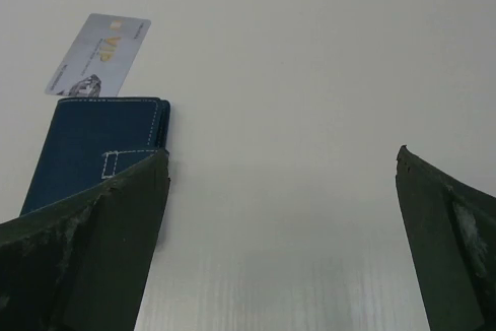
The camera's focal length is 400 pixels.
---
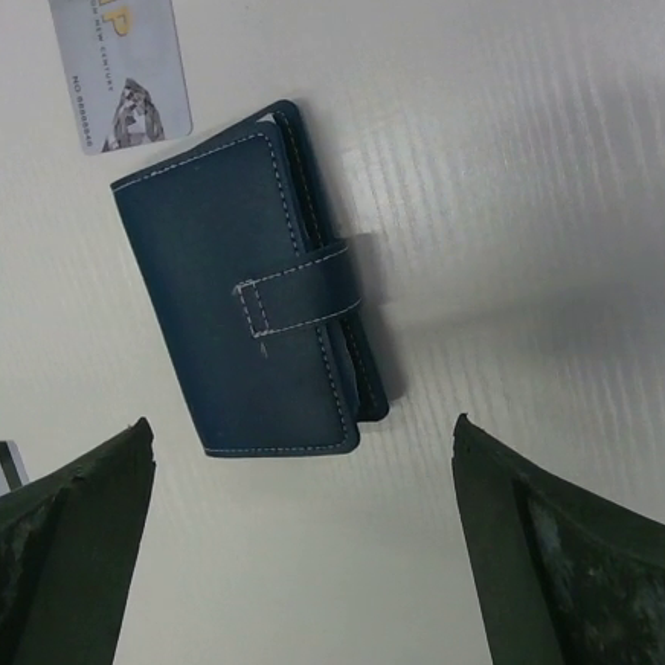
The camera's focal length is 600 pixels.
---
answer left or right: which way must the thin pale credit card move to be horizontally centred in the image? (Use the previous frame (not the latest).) Right
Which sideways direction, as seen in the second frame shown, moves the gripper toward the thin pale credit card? Left
